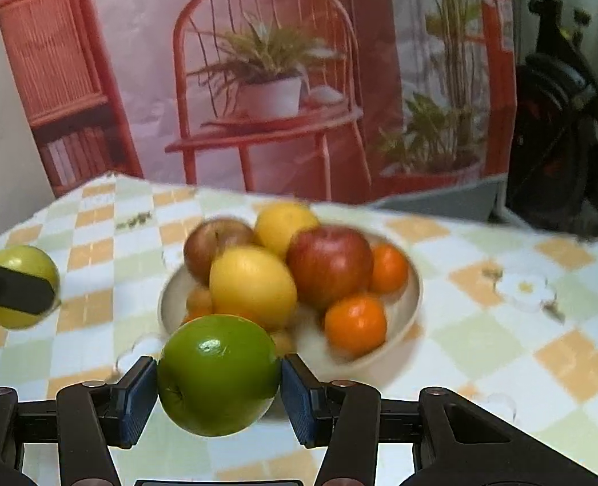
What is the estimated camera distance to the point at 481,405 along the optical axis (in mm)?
231

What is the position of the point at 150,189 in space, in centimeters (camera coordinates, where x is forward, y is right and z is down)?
(58.6, -21.2, -7.9)

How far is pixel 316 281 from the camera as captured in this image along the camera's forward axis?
0.926 feet

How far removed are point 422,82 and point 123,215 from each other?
807 mm

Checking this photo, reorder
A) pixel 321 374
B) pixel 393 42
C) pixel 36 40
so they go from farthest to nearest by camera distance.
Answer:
1. pixel 393 42
2. pixel 36 40
3. pixel 321 374

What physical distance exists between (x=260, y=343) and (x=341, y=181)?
0.94 metres

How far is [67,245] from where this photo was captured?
1.510 feet

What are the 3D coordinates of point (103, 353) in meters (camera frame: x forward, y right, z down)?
(0.297, -0.149, 0.086)

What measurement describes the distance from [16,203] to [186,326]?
125.9 cm

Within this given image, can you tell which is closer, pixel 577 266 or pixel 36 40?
pixel 577 266

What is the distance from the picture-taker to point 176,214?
502 mm

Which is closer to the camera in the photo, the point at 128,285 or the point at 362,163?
the point at 128,285

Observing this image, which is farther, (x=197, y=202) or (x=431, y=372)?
(x=197, y=202)

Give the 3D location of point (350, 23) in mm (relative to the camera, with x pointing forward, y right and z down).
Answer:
(871, 133, -491)

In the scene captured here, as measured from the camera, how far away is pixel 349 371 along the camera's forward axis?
24.4cm

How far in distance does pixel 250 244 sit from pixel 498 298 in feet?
0.67

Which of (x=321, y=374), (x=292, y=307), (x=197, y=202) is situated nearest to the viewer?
(x=321, y=374)

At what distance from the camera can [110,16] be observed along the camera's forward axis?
0.71 meters

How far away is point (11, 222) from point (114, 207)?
85.1cm

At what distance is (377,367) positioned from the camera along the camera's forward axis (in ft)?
0.88

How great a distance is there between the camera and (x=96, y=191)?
2.007 ft

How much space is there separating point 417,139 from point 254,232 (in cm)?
84.8

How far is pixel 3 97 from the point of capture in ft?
3.08
